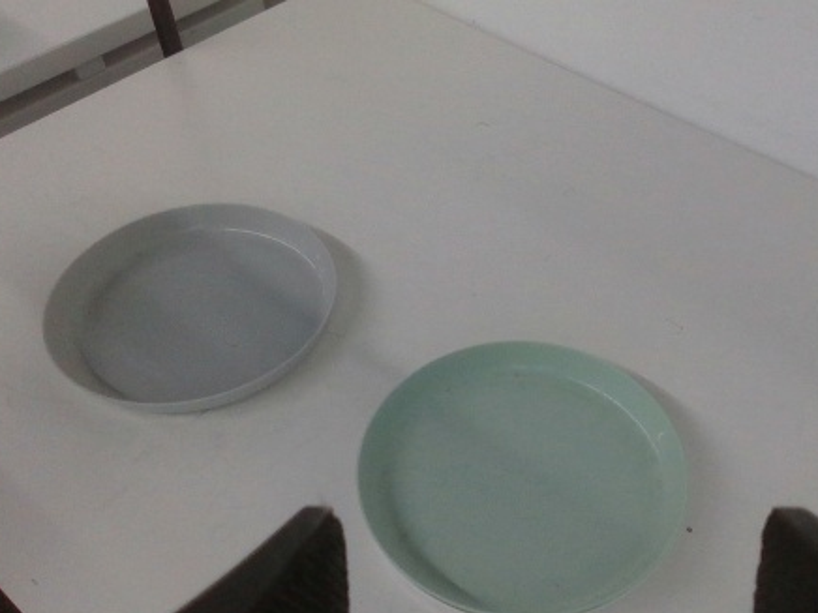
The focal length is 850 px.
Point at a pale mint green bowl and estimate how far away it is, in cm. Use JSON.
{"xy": [522, 473], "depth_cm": 49.0}
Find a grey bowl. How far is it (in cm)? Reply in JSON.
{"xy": [194, 304], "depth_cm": 58.0}
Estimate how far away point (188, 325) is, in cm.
56.6
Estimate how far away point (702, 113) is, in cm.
72.1
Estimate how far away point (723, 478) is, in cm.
49.2
